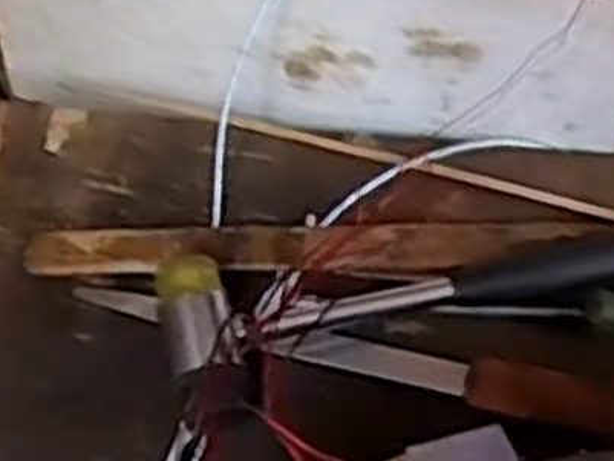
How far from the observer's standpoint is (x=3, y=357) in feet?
1.861

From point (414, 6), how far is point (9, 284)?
24.2 centimetres

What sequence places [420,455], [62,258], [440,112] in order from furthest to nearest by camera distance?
[440,112] → [62,258] → [420,455]

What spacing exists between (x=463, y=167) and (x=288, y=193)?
0.091 meters

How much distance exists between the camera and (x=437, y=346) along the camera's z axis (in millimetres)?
564

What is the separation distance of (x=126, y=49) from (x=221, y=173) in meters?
0.105

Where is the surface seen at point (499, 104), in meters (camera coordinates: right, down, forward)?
(0.102, -0.066, 0.632)

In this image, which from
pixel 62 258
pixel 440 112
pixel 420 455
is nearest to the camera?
pixel 420 455

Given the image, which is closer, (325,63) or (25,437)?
(25,437)

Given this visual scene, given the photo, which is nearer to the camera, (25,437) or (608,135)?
(25,437)

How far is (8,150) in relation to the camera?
2.090 ft

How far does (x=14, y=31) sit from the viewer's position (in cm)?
67.4

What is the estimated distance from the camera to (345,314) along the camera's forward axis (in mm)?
574

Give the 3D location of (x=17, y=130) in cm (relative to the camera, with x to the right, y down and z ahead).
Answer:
(-15.7, -5.4, 64.9)

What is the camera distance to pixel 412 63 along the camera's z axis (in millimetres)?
624

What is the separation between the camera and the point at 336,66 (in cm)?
63.9

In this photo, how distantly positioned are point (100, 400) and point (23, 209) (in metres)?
0.116

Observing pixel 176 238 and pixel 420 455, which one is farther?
pixel 176 238

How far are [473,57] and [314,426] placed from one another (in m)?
0.206

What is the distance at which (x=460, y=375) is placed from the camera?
0.551m

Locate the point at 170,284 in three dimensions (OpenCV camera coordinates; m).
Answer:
(-0.063, 0.025, 0.552)

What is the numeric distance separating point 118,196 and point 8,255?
64 mm

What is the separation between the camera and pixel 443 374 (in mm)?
553
